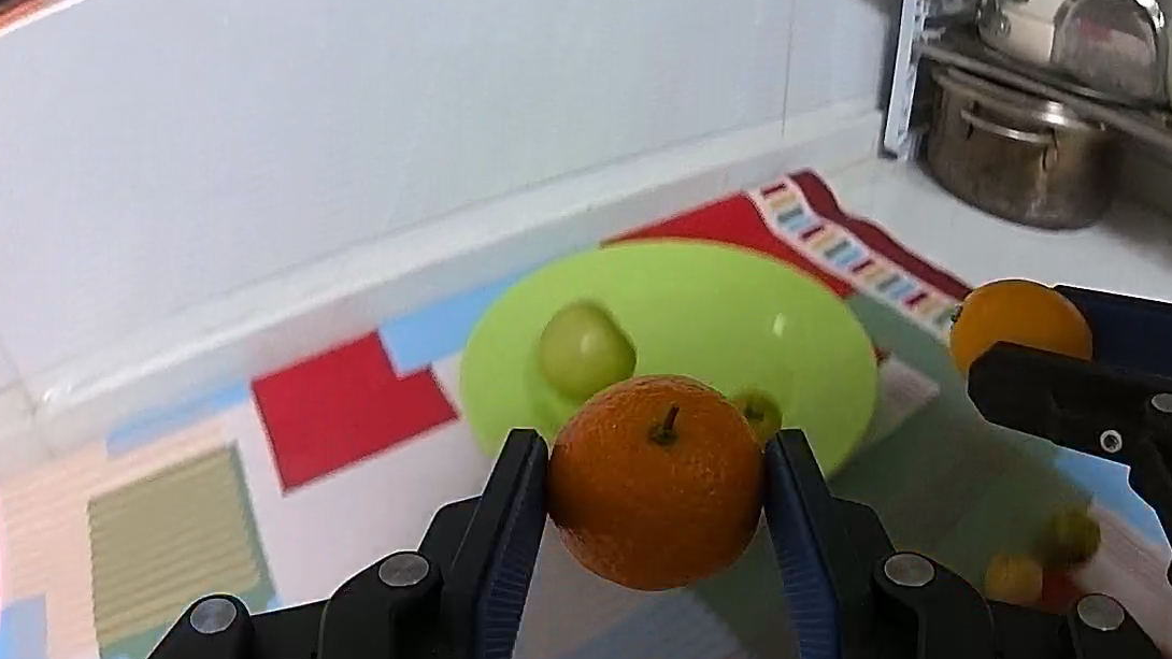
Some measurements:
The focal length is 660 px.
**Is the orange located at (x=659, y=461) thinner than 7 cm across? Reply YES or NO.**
YES

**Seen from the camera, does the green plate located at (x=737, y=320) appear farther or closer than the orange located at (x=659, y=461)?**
farther

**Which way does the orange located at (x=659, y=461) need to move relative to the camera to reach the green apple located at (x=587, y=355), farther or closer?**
farther

